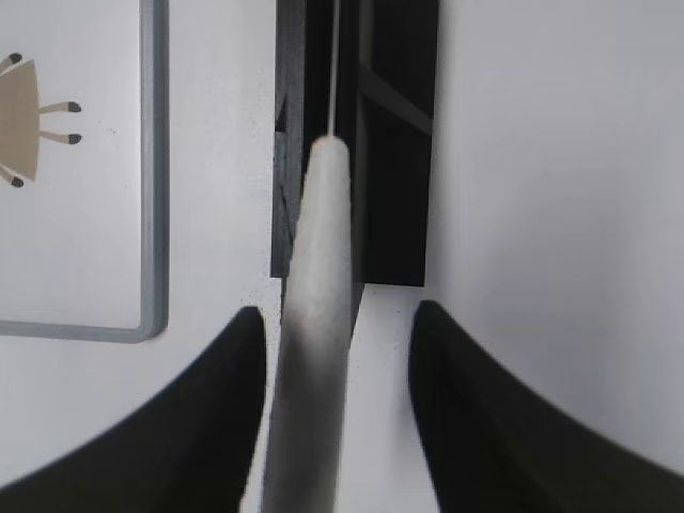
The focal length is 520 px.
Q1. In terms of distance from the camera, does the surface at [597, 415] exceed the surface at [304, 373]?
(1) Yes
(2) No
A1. 1

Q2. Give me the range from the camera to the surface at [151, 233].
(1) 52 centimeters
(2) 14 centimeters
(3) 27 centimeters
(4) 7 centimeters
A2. 3

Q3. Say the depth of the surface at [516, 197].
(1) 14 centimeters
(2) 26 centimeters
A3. 2

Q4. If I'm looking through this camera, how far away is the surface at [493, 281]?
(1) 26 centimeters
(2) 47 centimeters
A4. 1

